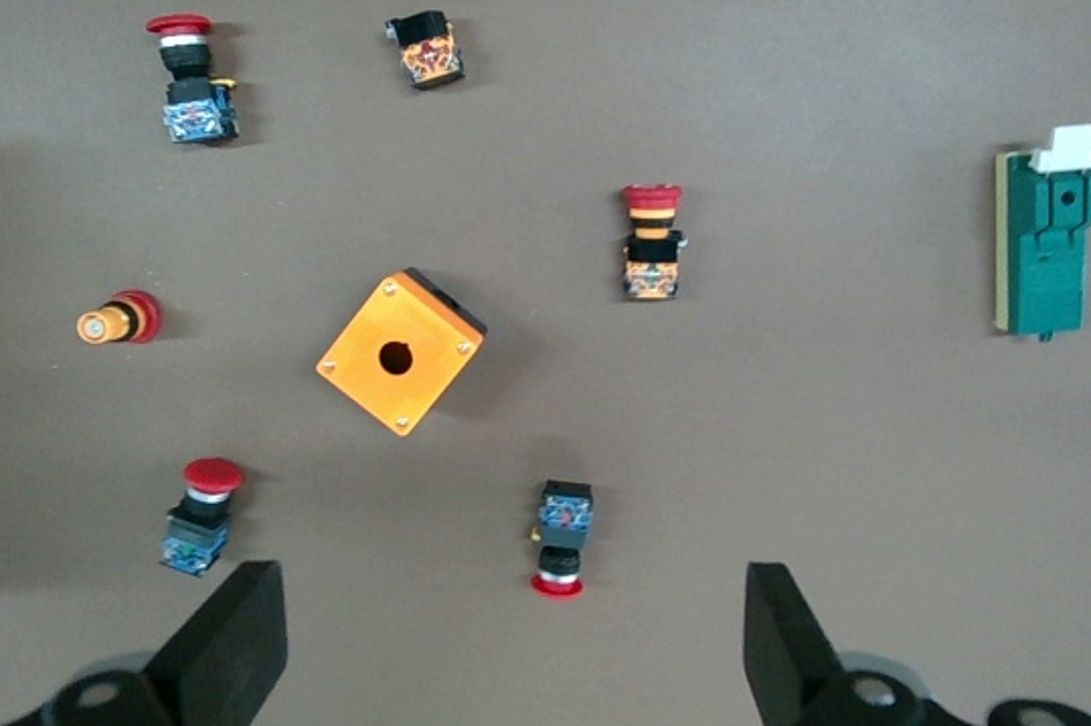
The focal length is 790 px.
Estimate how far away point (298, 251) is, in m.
0.544
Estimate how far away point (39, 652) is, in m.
0.603
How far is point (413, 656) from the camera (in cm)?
59.8
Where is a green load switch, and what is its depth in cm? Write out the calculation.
Location: (1049, 189)
Edge pixels: (1046, 340), (1048, 148)
Size in pixels = sqrt((1048 - 1046)^2 + (340 - 148)^2) = 192 px
Actual size ≈ 12.8 cm
Distance from the camera = focal length * actual size / size in pixels = 790 * 12.8 / 192 = 52.7 cm
